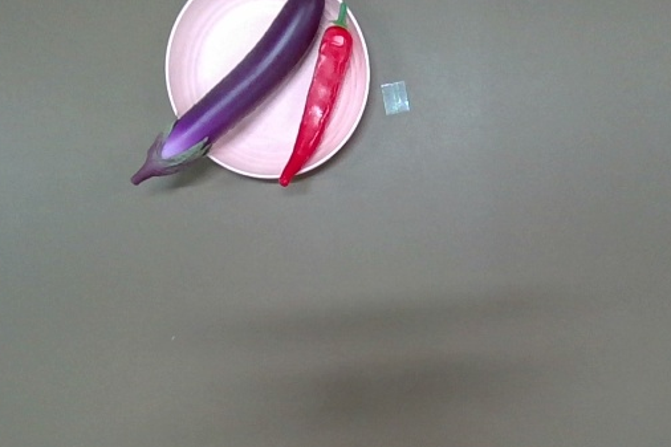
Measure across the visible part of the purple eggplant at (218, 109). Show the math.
Actual size: about 22.4 cm
Opposite edges: (156, 175), (323, 0)
Apparent size = sqrt((323 - 156)^2 + (175 - 0)^2) = 242 px
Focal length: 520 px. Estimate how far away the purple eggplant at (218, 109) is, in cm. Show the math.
Distance = focal length * actual size / apparent size = 520 * 22.4 / 242 = 48.1 cm
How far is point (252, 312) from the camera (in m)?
0.555
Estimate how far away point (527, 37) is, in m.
0.505
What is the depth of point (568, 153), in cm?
52.2
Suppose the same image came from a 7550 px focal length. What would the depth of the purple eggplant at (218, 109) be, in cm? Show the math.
Distance = focal length * actual size / apparent size = 7550 * 22.4 / 242 = 698.8 cm
